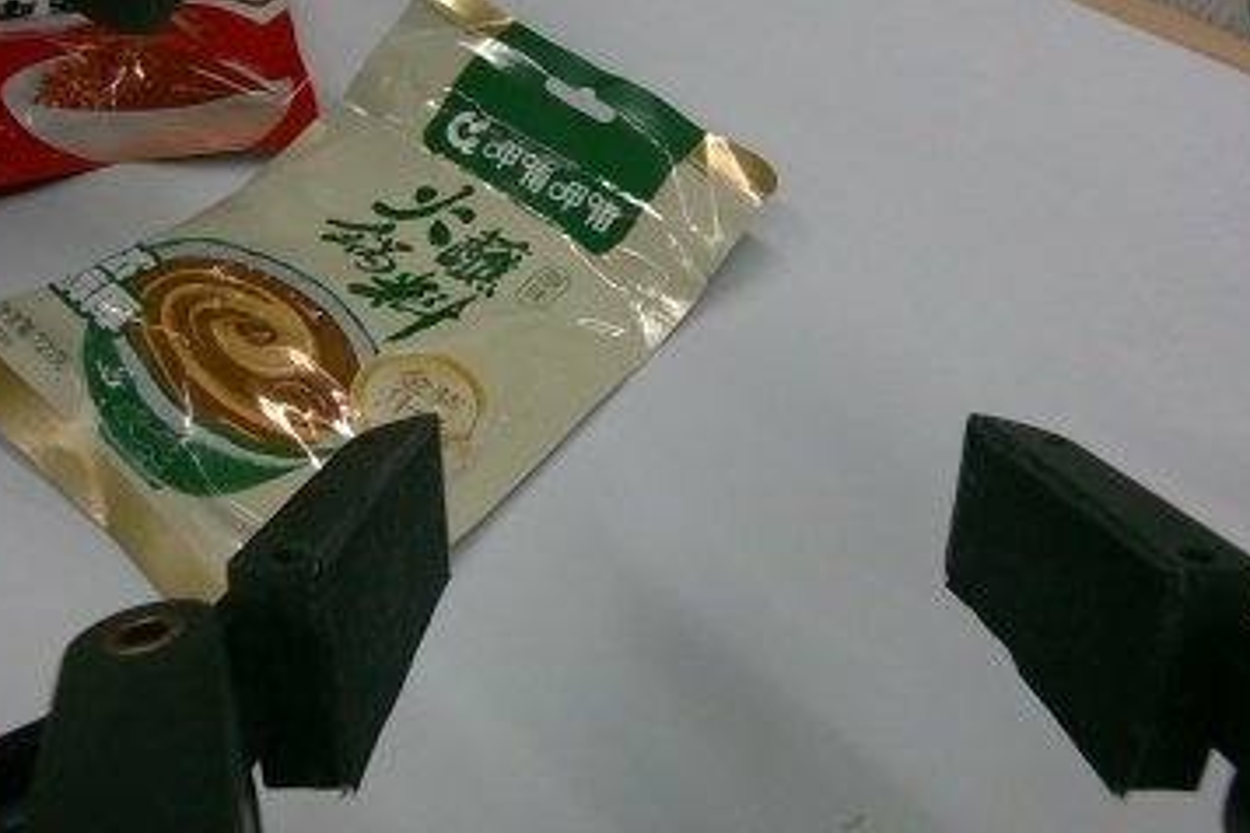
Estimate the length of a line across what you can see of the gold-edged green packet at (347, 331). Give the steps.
Actual size: about 17.5 cm
Edges: (91, 513), (668, 105)
Size in the image = sqrt((668 - 91)^2 + (513 - 105)^2) = 707 px
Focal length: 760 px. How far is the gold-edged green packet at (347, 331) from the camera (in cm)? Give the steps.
Distance = focal length * actual size / size in the image = 760 * 17.5 / 707 = 18.8 cm
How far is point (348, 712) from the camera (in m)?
0.067
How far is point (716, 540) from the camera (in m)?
0.167
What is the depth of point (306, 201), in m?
0.198
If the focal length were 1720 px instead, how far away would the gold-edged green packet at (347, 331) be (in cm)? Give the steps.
Distance = focal length * actual size / size in the image = 1720 * 17.5 / 707 = 42.6 cm
